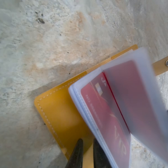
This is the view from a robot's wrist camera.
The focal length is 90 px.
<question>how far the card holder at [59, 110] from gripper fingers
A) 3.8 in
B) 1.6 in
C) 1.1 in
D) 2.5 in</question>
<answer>B</answer>
